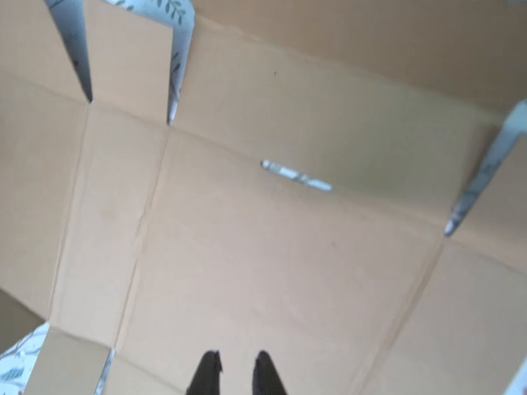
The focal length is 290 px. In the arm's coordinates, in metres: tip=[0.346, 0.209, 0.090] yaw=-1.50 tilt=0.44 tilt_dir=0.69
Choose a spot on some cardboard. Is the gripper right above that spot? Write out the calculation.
Cardboard: pixel (104, 221)
Spot straight below the gripper: (269, 277)
Error right in the image: about -0.107 m
Error up in the image: about 0.027 m
Image right, in the arm's axes = (cos(yaw), sin(yaw)) = (cos(-1.50), sin(-1.50)) = (0.071, -0.997)
Image up, in the arm's axes = (-sin(yaw), cos(yaw)) = (0.997, 0.071)
Move = error right * image right + error up * image up = -0.107 * (0.071, -0.997) + 0.027 * (0.997, 0.071) = (0.019, 0.109) m
Goal = tip + move = (0.346, 0.209) + (0.019, 0.109) = (0.365, 0.318) m
Length of the move = sqrt(0.019^2 + 0.109^2) = 0.111 m
Lined up (within 0.02 m)? 0.111 >= 0.02, so no
